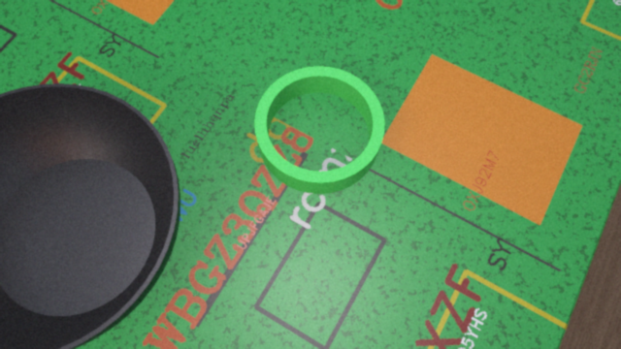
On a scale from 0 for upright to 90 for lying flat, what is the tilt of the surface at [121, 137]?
32°
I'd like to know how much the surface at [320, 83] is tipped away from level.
90°
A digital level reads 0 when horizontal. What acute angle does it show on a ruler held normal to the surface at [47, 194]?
90°
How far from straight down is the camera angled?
21°
